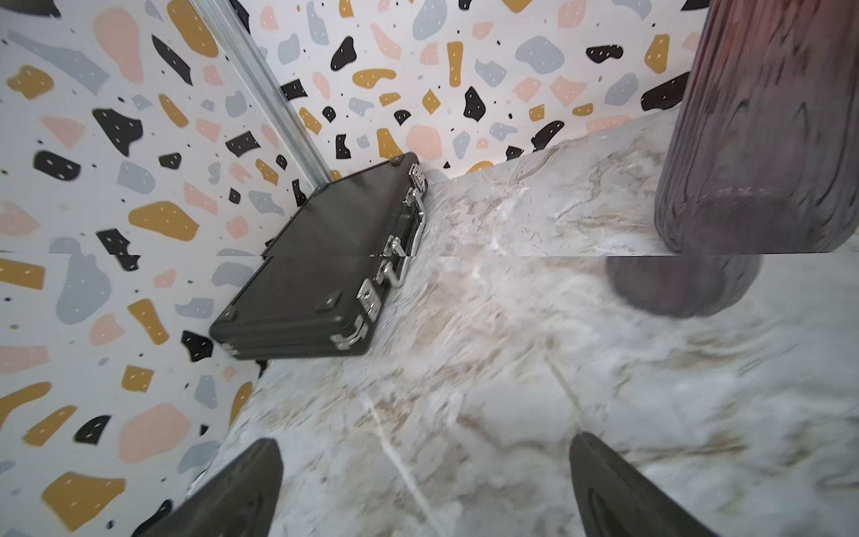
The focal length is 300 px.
Ignoring sideways offset, the black case @ (305, 308) is ahead of the fingertips along the gripper's pointing direction by seventeen centimetres.
Measured left/right from the fingertips, the black case @ (305, 308) sits eleven centimetres left.
